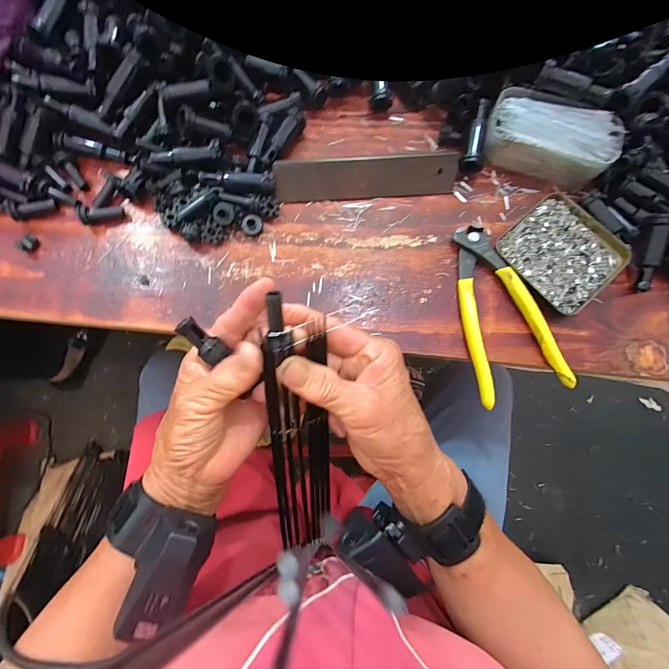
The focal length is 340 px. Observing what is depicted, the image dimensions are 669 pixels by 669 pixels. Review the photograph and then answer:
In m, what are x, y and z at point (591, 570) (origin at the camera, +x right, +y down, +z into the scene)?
(0.667, 0.613, 0.888)

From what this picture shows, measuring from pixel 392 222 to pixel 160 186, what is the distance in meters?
0.223

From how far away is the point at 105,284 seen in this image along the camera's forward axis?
31.5 cm

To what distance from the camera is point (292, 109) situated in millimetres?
339

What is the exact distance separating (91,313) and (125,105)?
19.7cm

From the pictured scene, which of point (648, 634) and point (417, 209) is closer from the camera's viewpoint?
point (417, 209)

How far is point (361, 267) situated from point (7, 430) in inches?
42.62

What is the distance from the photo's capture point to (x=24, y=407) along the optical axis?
3.030 feet

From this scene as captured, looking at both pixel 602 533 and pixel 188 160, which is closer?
pixel 188 160

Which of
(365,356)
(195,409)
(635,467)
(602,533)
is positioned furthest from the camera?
(635,467)

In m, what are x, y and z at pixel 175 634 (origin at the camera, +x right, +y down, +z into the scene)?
(-0.086, 0.162, 0.185)

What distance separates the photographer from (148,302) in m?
0.311

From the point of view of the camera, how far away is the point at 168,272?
318 mm

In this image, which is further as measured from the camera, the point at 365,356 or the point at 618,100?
the point at 618,100

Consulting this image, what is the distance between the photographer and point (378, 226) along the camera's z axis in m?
0.334

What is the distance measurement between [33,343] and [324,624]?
1.096 m

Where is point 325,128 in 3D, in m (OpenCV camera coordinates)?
(-0.010, -0.217, 0.361)

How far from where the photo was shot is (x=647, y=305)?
318 mm

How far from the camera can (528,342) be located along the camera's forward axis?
12.19 inches

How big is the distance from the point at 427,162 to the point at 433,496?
0.295 meters

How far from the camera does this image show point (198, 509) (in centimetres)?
23.8

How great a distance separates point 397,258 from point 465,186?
10.6 centimetres

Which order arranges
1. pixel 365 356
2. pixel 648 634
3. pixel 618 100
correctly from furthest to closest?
pixel 648 634, pixel 618 100, pixel 365 356
